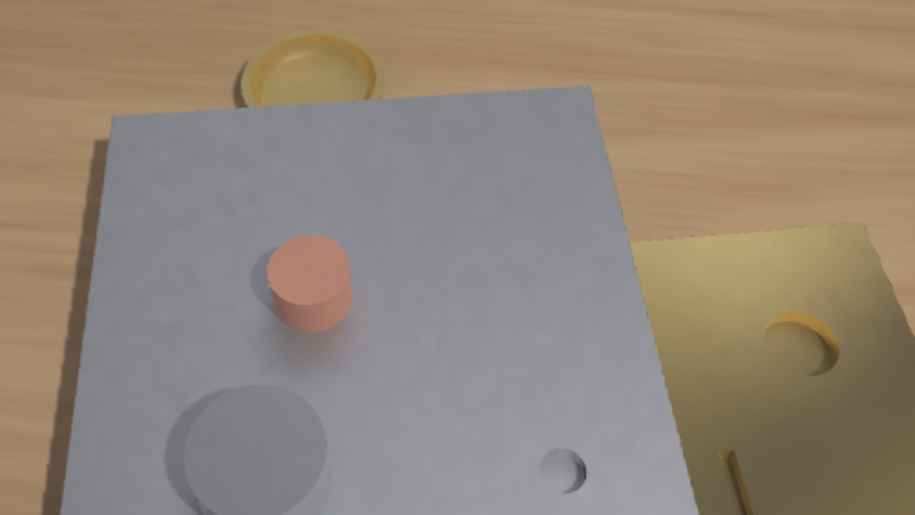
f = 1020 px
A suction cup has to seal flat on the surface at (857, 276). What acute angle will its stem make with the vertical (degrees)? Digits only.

0

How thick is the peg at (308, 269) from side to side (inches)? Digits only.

1

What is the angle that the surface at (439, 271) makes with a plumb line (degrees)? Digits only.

90

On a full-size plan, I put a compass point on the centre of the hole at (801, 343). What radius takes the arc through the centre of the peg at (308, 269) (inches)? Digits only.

6

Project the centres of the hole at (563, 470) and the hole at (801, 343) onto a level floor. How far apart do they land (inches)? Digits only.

4

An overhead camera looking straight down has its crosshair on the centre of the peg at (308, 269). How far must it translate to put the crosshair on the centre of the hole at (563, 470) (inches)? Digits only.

4

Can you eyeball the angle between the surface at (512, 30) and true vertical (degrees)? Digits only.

90

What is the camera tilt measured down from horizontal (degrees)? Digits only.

57

